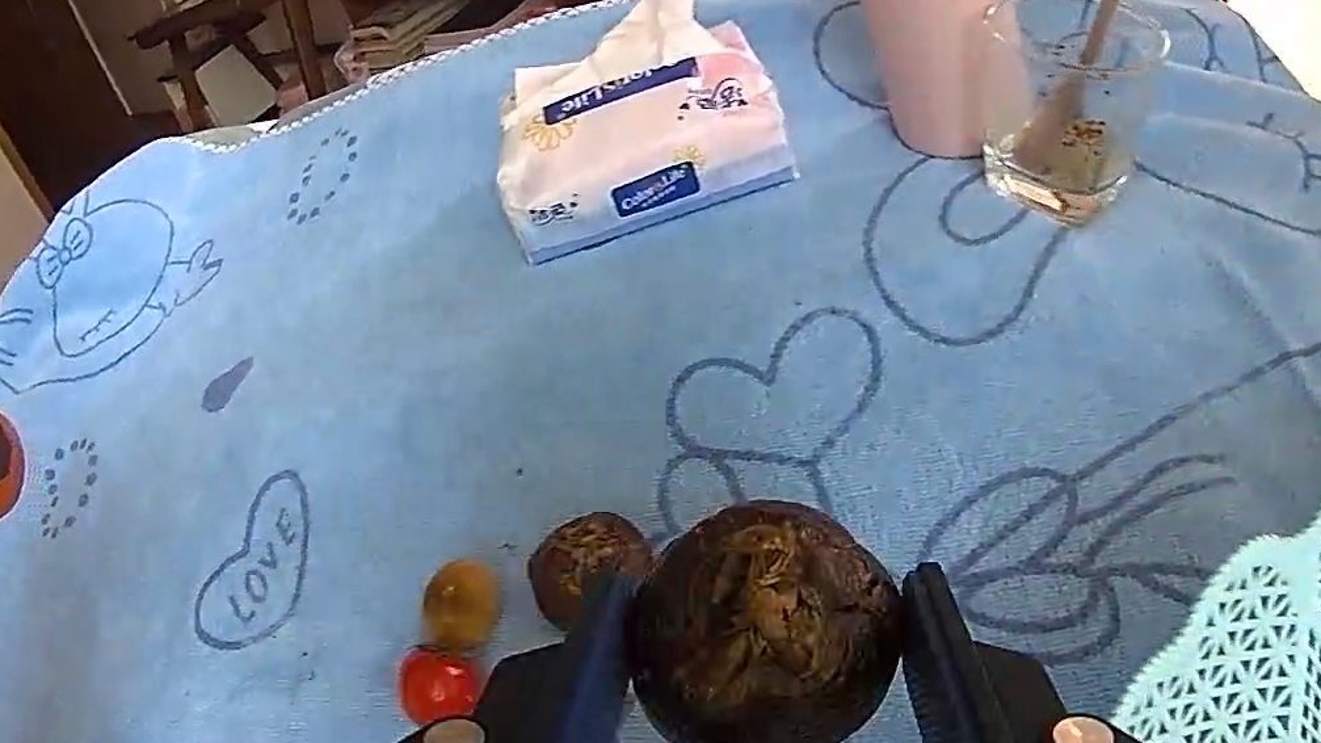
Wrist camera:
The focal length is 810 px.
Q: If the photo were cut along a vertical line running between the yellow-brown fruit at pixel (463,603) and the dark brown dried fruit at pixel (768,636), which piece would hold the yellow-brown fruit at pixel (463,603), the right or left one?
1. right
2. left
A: 2
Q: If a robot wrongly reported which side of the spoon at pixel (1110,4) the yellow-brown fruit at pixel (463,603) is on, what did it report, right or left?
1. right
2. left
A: 1
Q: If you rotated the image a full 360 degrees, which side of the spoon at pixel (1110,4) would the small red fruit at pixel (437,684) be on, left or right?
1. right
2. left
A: 2
